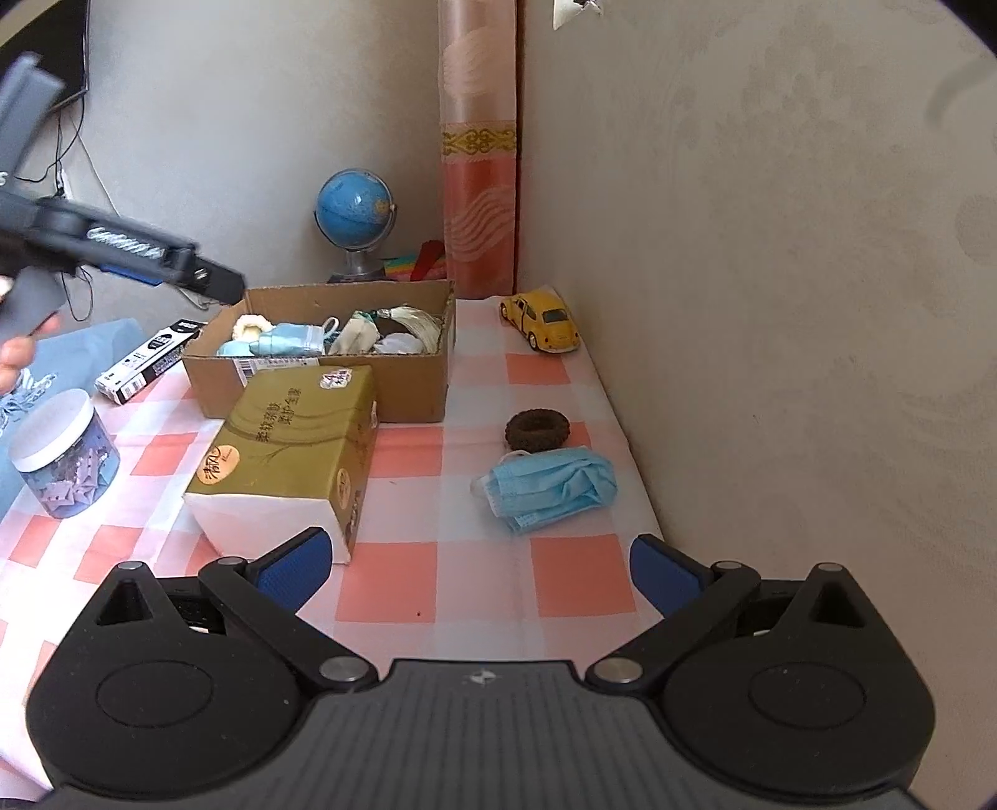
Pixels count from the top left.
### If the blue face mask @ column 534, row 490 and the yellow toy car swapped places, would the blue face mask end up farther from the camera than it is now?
yes

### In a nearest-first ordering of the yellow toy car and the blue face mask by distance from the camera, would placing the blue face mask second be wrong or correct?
wrong

